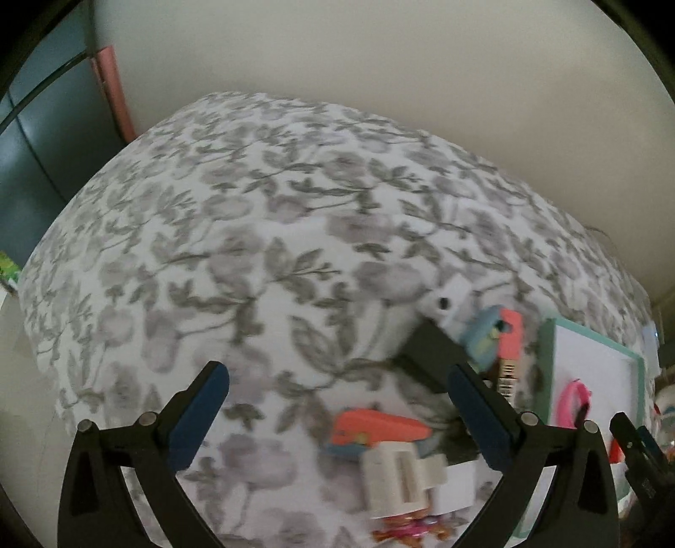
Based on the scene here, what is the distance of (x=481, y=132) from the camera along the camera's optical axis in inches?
13.94

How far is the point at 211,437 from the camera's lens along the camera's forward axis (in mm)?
169

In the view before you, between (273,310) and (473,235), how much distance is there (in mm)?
241

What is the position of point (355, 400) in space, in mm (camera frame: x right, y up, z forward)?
(15, -88, 192)

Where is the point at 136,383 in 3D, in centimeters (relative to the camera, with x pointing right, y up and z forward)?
(-18.9, -8.9, 18.0)

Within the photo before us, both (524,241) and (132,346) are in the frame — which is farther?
(524,241)

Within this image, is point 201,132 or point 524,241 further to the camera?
point 201,132

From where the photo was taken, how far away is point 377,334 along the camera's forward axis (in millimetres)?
218

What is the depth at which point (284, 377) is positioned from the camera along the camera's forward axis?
19.8 centimetres

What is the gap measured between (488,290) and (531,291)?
0.065 m

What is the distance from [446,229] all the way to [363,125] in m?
0.254

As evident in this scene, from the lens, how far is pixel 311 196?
29.2cm

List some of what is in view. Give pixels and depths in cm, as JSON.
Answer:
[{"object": "flowered cloth", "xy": [262, 236], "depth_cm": 26.0}]

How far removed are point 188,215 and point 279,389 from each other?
0.767 ft

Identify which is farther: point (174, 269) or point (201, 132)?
point (201, 132)

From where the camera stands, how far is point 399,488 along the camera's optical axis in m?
0.115

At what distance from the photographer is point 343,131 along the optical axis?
0.371 metres

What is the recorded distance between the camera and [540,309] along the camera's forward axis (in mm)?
233
